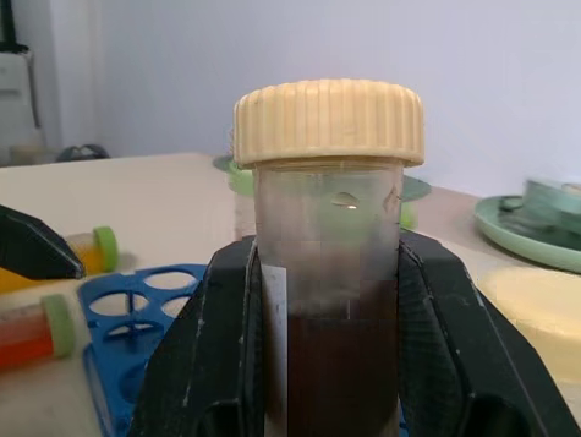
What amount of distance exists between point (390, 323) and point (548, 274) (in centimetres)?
5.7

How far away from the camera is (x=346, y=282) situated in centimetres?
7.8

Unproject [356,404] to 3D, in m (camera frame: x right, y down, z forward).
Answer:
(0.011, 0.030, 0.080)

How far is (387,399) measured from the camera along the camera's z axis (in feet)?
0.27

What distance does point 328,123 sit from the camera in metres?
0.07

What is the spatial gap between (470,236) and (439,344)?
1.499ft

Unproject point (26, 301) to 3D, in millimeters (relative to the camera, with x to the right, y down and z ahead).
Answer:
(-174, 55, 313)

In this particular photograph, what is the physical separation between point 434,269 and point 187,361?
42 mm

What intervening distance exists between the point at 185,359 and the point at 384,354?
3.5cm

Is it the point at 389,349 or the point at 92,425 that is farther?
the point at 92,425

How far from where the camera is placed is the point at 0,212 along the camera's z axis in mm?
209

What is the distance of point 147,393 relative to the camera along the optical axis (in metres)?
0.06

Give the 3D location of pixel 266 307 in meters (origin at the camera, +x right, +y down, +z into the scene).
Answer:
(-0.004, 0.015, 0.084)

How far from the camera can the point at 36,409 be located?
0.717 ft

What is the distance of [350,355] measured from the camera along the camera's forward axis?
7.9cm

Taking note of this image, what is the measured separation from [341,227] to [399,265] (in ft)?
0.05

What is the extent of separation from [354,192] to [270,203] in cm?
1.4

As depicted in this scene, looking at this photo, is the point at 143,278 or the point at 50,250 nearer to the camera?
the point at 50,250

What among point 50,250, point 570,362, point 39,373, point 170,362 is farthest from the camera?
point 39,373

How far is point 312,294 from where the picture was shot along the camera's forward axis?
0.08 meters

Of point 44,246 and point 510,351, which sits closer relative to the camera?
point 510,351

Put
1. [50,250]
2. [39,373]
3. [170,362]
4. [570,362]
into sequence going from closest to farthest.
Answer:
[170,362] < [570,362] < [50,250] < [39,373]

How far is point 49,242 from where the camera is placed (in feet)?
0.65
